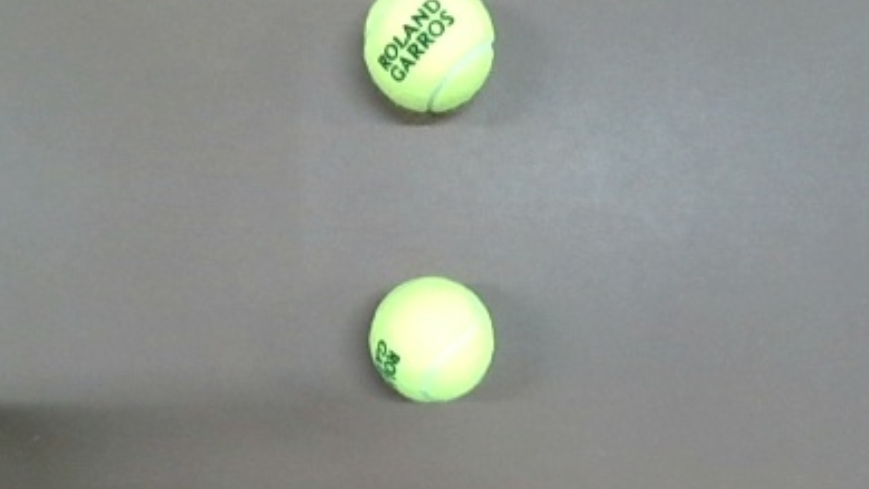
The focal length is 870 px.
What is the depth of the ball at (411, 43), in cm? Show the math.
Real size ≈ 6.5 cm
Opposite edges: (365, 43), (492, 43)
Apparent size = 492 - 365 = 127 px
Depth = focal length · real size / apparent size = 870 · 6.5 / 127 = 44.5 cm
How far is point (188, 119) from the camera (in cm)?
48.7
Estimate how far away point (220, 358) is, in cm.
50.1
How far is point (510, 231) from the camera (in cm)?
49.9
